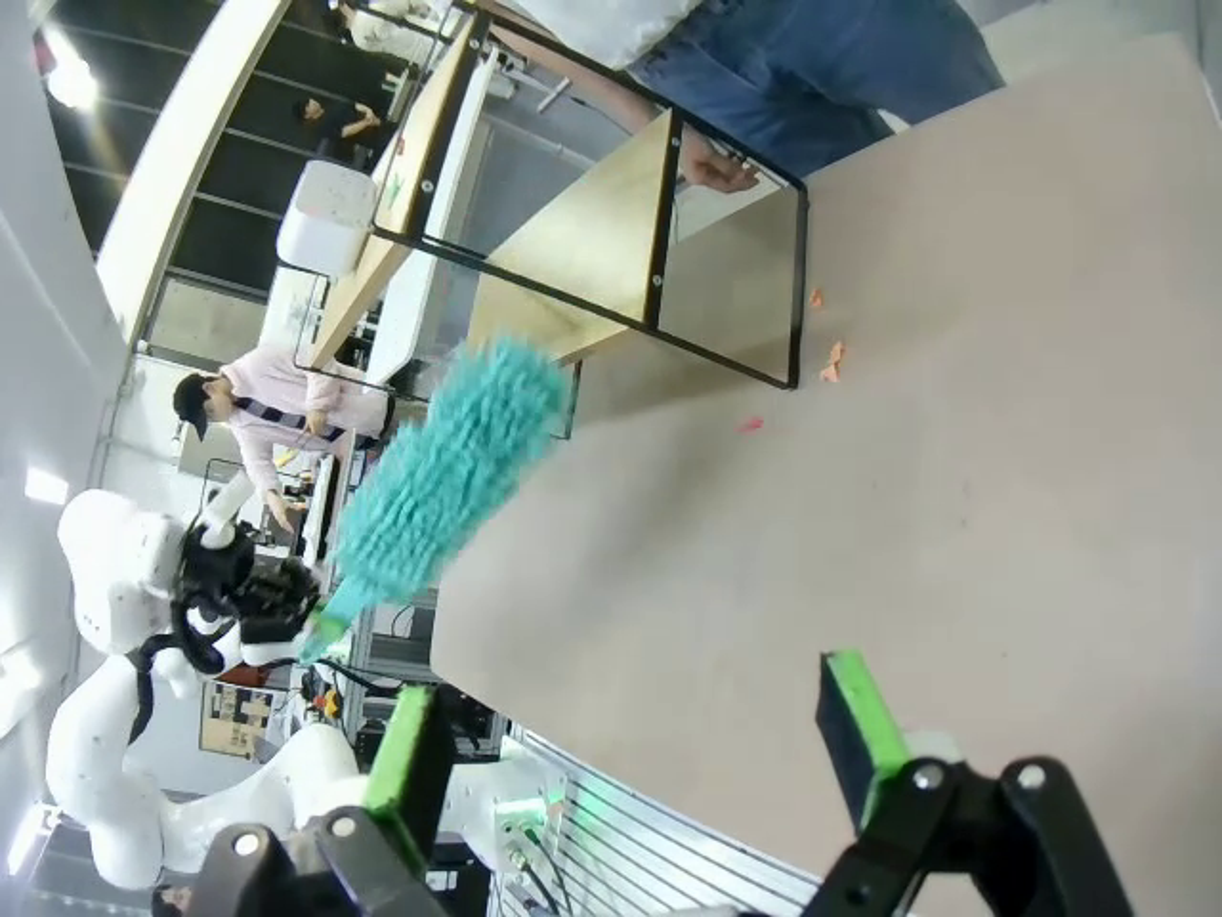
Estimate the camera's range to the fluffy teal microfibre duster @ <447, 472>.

The camera is 557 mm from the fluffy teal microfibre duster @ <447, 472>.

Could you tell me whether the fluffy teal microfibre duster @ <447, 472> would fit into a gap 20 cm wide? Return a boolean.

true

